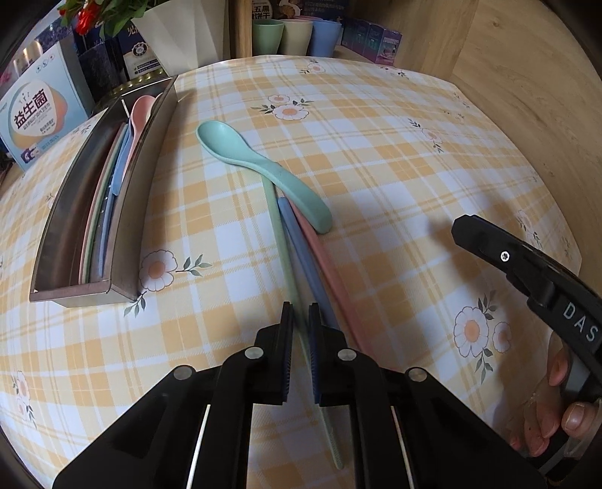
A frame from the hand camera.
Question: Find the depth of the pink spoon at (141, 113). (in mm)
Answer: 184 mm

Question: I want to know how far the steel tray at (139, 210) is from the pink spoon at (141, 113). (in mm)
Answer: 148 mm

Question: For the steel tray at (139, 210) and point (372, 147), which is farther from the camera?
Answer: Point (372, 147)

Question: i need the depth for point (454, 129)
(in mm)
Answer: 263 mm

Question: How far is point (325, 163) from me, looking through this camera? (in mm)
Answer: 188 mm

Question: Can you tell me whether the teal spoon at (259, 165) or point (275, 282) is closer to the camera?
Answer: Point (275, 282)

